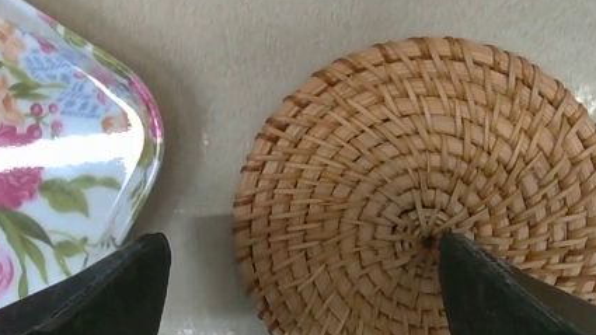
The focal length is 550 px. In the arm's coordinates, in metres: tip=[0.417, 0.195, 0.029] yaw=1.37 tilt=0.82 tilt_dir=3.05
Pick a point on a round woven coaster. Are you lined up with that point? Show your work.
Round woven coaster: pixel (412, 140)
Where the gripper would land if lowered straight down: (304, 243)
Gap right in the image ≈ 0.029 m
Gap up in the image ≈ 0.029 m
Image right, in the arm's axes = (cos(yaw), sin(yaw)) = (cos(1.37), sin(1.37)) = (0.199, 0.980)
Image up, in the arm's axes = (-sin(yaw), cos(yaw)) = (-0.980, 0.199)
Move = gap right × image right + gap up × image up = 0.029 × (0.199, 0.980) + 0.029 × (-0.980, 0.199) = (-0.023, 0.034) m
New position = tip + move = (0.417, 0.195) + (-0.023, 0.034) = (0.394, 0.229) m
Length of the move = √((-0.023)² + 0.034²) = 0.041 m
Lined up (within 0.02 m)? 0.041 ≥ 0.02, so no
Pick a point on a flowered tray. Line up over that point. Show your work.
Flowered tray: pixel (4, 143)
Where the gripper would land if lowered straight down: (304, 243)
Gap right in the image ≈ -0.090 m
Gap up in the image ≈ 0.029 m
Image right, in the arm's axes = (cos(yaw), sin(yaw)) = (cos(1.37), sin(1.37)) = (0.199, 0.980)
Image up, in the arm's axes = (-sin(yaw), cos(yaw)) = (-0.980, 0.199)
Move = gap right × image right + gap up × image up = -0.090 × (0.199, 0.980) + 0.029 × (-0.980, 0.199) = (-0.046, -0.082) m
New position = tip + move = (0.417, 0.195) + (-0.046, -0.082) = (0.371, 0.113) m
Length of the move = √((-0.046)² + (-0.082)²) = 0.094 m
Lined up before the move (within 0.02 m)? 0.094 ≥ 0.02, so no
